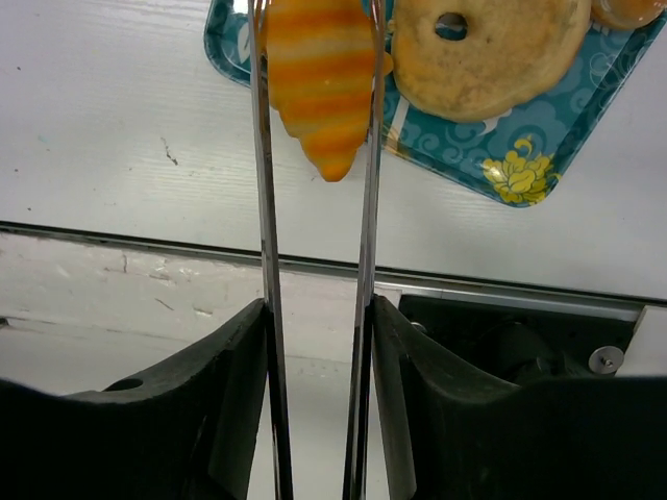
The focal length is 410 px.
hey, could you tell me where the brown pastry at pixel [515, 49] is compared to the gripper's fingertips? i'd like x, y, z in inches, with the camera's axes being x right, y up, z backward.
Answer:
(4.2, 5.3, -3.1)
